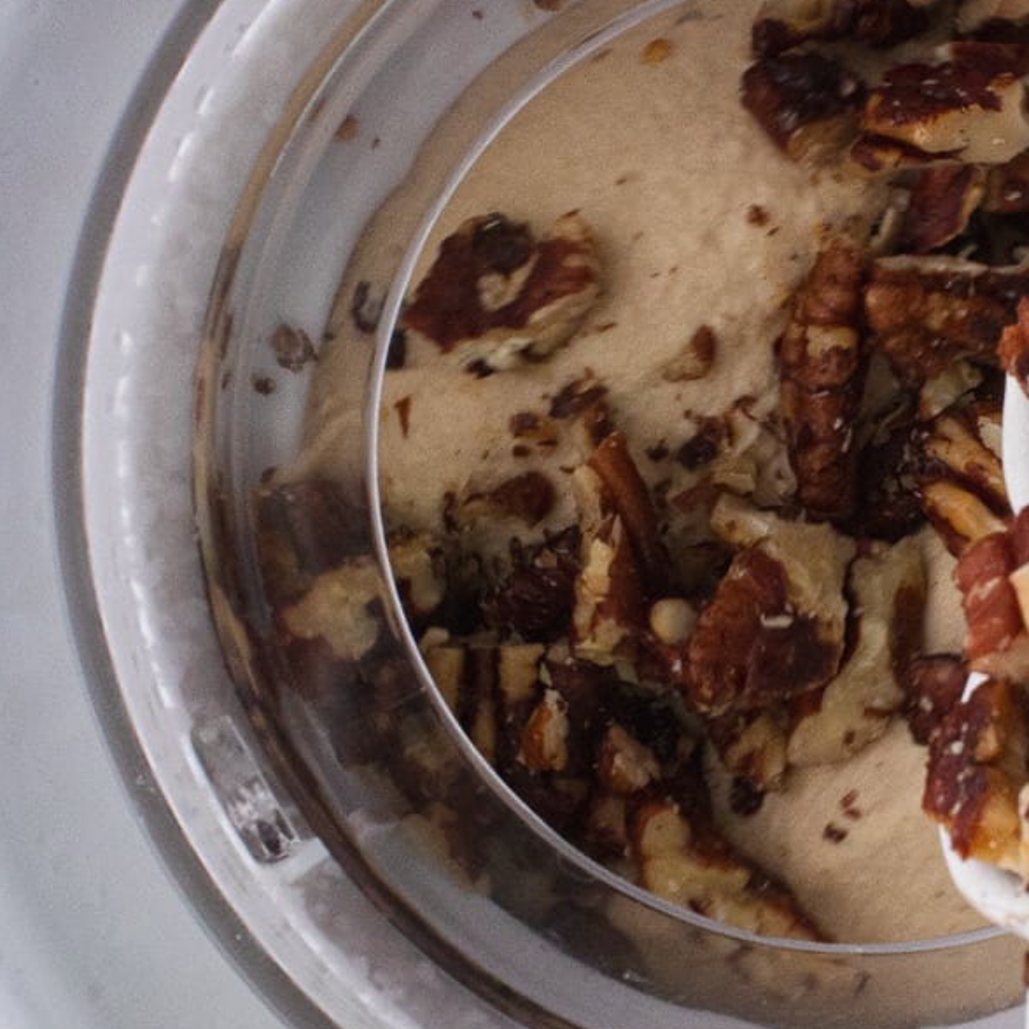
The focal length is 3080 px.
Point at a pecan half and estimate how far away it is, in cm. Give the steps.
Location: (823, 378)
Edge pixels: (818, 518), (832, 230)
Apparent span = √((832 - 818)² + (518 - 230)²) = 288 px
Real span ≈ 3.0 cm
Distance from the camera = focal length × real span / apparent span = 3080 × 3.0 / 288 = 32.1 cm
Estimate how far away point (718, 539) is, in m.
0.324
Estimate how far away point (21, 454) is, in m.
0.312
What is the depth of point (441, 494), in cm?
32.6
